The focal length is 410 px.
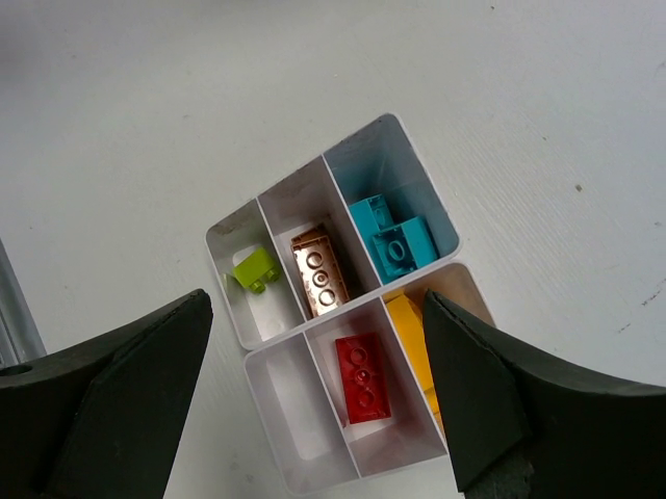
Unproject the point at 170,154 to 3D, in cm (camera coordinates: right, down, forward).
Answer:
(-15.6, -9.7, 38.8)

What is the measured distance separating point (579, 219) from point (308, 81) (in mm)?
285

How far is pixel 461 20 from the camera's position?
41.4cm

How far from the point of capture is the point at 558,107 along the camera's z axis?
0.39 m

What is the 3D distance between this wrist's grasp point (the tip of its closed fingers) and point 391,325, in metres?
0.09

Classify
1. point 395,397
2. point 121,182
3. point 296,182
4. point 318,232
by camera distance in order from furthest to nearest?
point 121,182, point 318,232, point 395,397, point 296,182

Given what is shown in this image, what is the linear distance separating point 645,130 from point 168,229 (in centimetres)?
45.6

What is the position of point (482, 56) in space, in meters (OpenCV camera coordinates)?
(0.149, -0.199, 0.403)

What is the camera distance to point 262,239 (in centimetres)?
35.0

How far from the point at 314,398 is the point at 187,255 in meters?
0.17

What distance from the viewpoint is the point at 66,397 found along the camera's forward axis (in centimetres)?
7.0

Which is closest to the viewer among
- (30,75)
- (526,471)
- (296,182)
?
(526,471)

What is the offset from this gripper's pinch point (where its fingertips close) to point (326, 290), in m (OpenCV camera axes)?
(0.001, 0.012, 0.179)

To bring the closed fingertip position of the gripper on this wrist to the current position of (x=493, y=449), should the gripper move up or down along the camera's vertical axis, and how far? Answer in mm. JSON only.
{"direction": "down", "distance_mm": 24}

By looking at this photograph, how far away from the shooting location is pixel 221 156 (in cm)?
38.6

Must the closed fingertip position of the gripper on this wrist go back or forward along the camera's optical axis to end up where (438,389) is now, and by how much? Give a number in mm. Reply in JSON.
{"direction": "back", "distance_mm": 22}

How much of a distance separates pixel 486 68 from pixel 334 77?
15.1 cm

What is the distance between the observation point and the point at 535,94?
0.39 meters

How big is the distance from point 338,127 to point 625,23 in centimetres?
31.1

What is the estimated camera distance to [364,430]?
32.0cm

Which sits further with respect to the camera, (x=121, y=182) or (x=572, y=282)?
(x=121, y=182)

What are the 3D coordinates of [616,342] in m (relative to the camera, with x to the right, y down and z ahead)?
(0.237, 0.073, 0.337)

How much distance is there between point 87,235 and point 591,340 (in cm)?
45.2

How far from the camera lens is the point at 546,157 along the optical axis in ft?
1.24

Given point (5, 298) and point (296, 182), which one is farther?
point (5, 298)

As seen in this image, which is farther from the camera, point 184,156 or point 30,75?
point 30,75

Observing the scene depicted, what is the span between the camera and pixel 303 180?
11.04 inches
